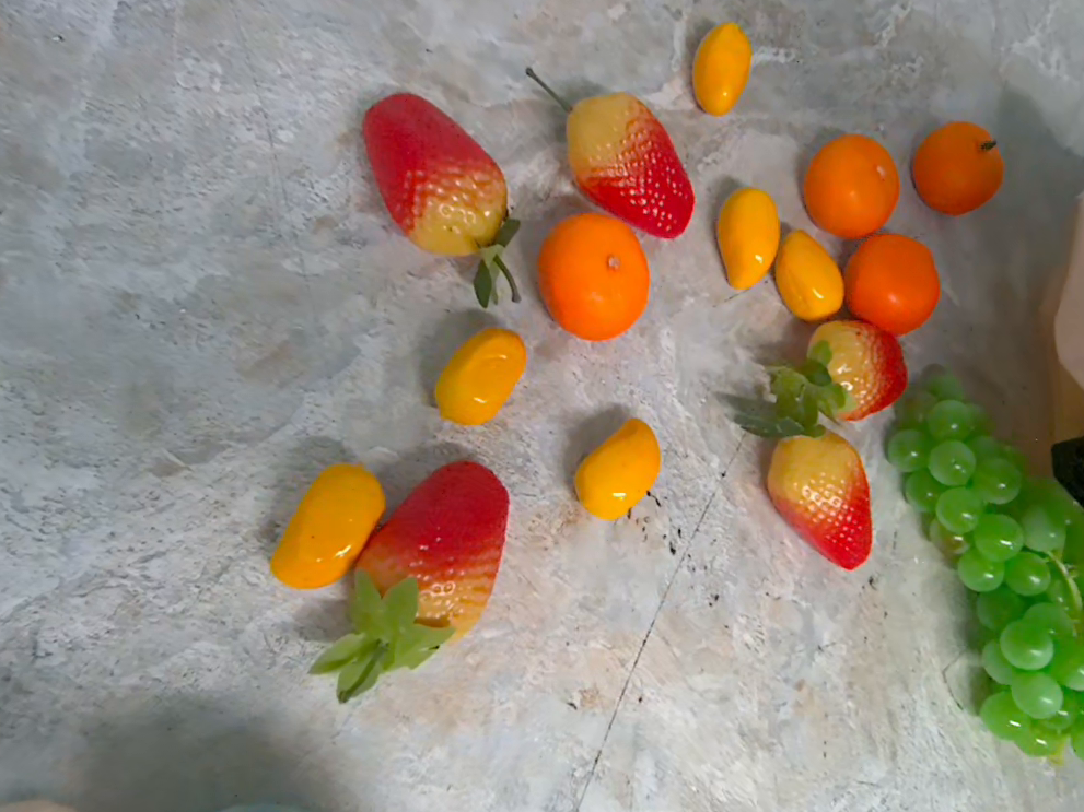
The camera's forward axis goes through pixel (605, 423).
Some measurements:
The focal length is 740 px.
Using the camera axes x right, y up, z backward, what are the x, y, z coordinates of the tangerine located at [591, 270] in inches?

(0.0, 2.3, -10.3)

